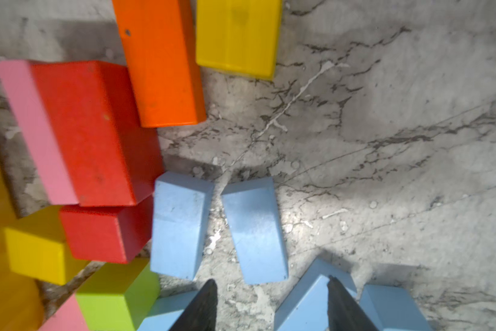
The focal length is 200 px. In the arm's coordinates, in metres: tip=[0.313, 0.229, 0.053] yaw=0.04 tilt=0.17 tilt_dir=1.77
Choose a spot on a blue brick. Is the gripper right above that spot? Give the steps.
Blue brick: at (182, 192)
Where the gripper would land: (275, 253)
Offset right in the image ≈ -0.052 m
Offset up in the image ≈ 0.035 m
Image right, in the arm's axes = (cos(yaw), sin(yaw)) = (cos(0.04), sin(0.04)) = (0.999, 0.040)
Image up, in the arm's axes = (-sin(yaw), cos(yaw)) = (-0.040, 0.999)
Move = offset right × image right + offset up × image up = -0.052 × (0.999, 0.040) + 0.035 × (-0.040, 0.999) = (-0.053, 0.033) m
Target = tip + move = (0.313, 0.229) + (-0.053, 0.033) = (0.260, 0.262) m
Distance to move = √((-0.053)² + 0.033²) = 0.062 m
Lined up (within 0.02 m)? 0.062 ≥ 0.02, so no
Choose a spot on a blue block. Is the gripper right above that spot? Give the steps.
Blue block: at (301, 320)
Where the gripper would land: (275, 253)
Offset right in the image ≈ 0.018 m
Offset up in the image ≈ -0.051 m
Image right, in the arm's axes = (cos(yaw), sin(yaw)) = (cos(0.04), sin(0.04)) = (0.999, 0.040)
Image up, in the arm's axes = (-sin(yaw), cos(yaw)) = (-0.040, 0.999)
Move = offset right × image right + offset up × image up = 0.018 × (0.999, 0.040) + (-0.051) × (-0.040, 0.999) = (0.020, -0.050) m
Target = tip + move = (0.313, 0.229) + (0.020, -0.050) = (0.333, 0.179) m
Distance to move = √(0.020² + (-0.050)²) = 0.054 m
Lined up (within 0.02 m)? 0.054 ≥ 0.02, so no
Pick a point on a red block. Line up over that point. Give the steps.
Red block: at (111, 154)
Where the gripper would land: (275, 253)
Offset right in the image ≈ -0.074 m
Offset up in the image ≈ 0.058 m
Image right, in the arm's axes = (cos(yaw), sin(yaw)) = (cos(0.04), sin(0.04)) = (0.999, 0.040)
Image up, in the arm's axes = (-sin(yaw), cos(yaw)) = (-0.040, 0.999)
Move = offset right × image right + offset up × image up = -0.074 × (0.999, 0.040) + 0.058 × (-0.040, 0.999) = (-0.076, 0.055) m
Target = tip + move = (0.313, 0.229) + (-0.076, 0.055) = (0.237, 0.284) m
Distance to move = √((-0.076)² + 0.055²) = 0.094 m
Lined up to begin with (within 0.02 m)? 0.094 ≥ 0.02, so no
